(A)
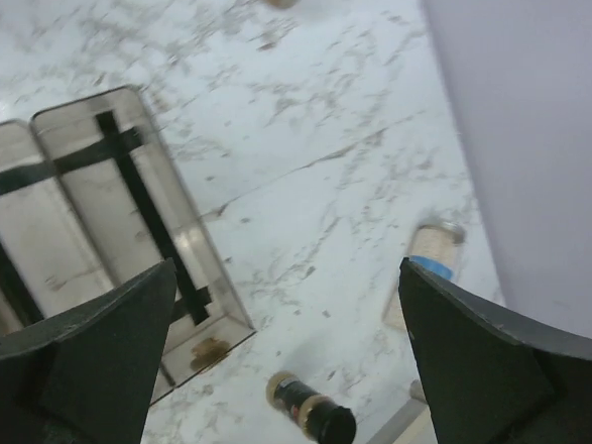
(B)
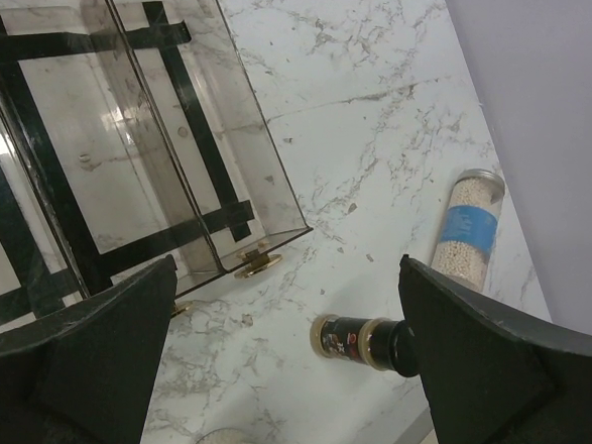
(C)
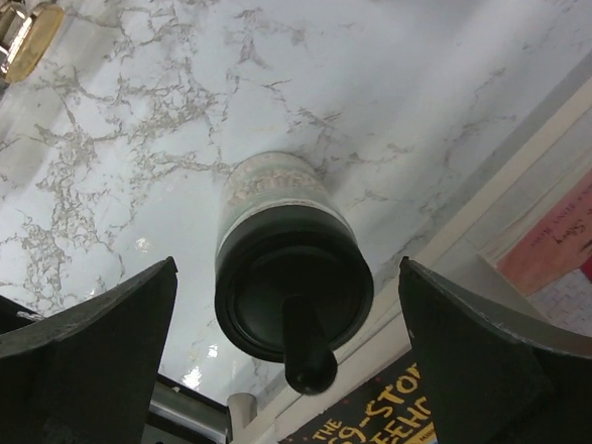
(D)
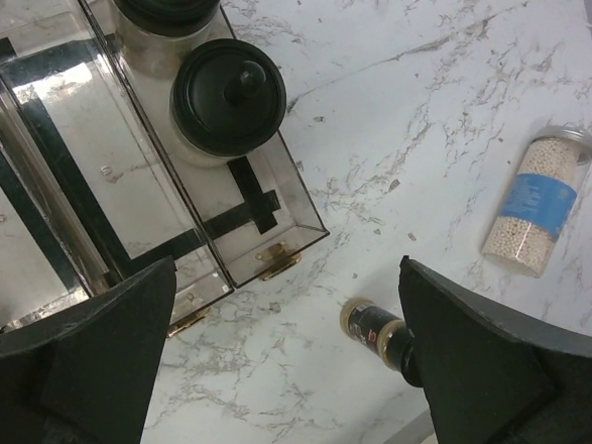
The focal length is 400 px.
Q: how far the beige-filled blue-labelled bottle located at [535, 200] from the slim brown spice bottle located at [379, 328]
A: 8.3 inches.
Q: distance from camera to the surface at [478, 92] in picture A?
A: 21.6 inches.
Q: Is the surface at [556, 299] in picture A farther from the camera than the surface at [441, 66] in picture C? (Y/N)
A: Y.
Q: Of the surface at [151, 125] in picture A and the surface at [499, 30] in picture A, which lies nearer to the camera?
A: The surface at [151, 125] in picture A.
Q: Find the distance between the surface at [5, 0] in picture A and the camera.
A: 11.9 inches.
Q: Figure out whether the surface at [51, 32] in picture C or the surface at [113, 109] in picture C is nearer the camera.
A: The surface at [51, 32] in picture C.
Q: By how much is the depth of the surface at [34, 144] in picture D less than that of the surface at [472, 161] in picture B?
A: 11.1 inches.
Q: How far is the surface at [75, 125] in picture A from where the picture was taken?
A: 12.9 inches.
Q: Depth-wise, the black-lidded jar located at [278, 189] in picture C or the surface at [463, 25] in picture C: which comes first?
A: The black-lidded jar located at [278, 189] in picture C.
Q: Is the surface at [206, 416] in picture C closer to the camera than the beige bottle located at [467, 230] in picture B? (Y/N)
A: Y.
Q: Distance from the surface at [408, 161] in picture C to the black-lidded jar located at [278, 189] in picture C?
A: 4.3 inches.
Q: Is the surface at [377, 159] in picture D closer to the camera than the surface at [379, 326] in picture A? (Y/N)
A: Y.
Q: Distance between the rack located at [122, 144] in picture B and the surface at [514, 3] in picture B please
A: 21.2 inches.
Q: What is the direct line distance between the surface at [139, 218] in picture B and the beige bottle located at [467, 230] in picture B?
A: 13.7 inches.
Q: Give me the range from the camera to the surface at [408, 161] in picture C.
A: 9.9 inches.
